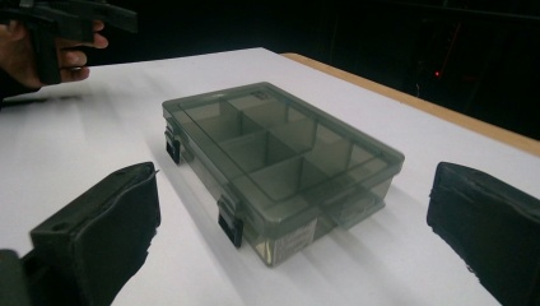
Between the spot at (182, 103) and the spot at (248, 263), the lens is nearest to the spot at (248, 263).
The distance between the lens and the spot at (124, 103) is 383 mm.
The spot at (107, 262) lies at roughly 62 mm from the camera.
